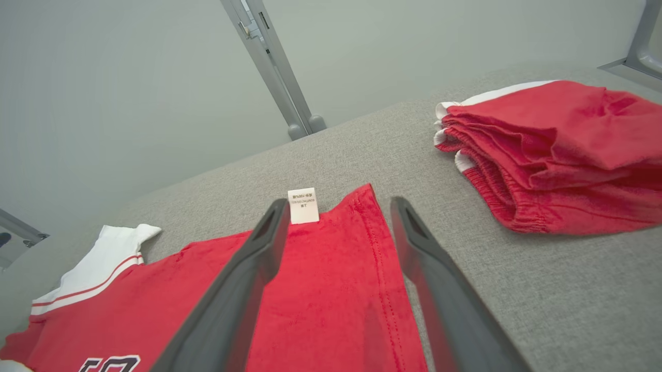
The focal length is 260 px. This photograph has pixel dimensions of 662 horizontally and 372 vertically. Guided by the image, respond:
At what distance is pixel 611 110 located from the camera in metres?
0.199

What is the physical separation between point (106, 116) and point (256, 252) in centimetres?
75.0

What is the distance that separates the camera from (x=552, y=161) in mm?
143

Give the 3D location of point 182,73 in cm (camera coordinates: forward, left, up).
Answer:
(55.5, 33.0, 24.8)

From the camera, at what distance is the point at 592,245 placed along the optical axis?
157mm

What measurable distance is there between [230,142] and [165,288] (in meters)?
0.500

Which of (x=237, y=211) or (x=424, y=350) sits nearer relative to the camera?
(x=424, y=350)

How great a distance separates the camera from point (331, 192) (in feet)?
0.859

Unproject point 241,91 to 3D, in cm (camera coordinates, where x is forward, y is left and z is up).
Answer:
(59.5, 21.0, 21.9)

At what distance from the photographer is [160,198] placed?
15.37 inches

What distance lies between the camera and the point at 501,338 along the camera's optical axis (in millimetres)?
54

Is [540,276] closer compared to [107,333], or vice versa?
[540,276]

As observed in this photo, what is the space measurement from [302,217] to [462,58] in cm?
56.5

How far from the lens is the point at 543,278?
15.3cm

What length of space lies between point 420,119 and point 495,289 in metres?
0.217

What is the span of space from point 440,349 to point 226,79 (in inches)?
25.31

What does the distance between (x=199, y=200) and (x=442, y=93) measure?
0.368m

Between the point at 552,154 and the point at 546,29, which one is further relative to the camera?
the point at 546,29

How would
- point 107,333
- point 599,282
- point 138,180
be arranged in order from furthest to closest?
1. point 138,180
2. point 107,333
3. point 599,282

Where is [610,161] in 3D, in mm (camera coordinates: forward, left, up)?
(136, -159, 13)

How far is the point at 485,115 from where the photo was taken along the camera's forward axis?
19.5 centimetres

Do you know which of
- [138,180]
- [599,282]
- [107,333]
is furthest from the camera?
[138,180]

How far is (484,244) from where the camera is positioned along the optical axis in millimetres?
179
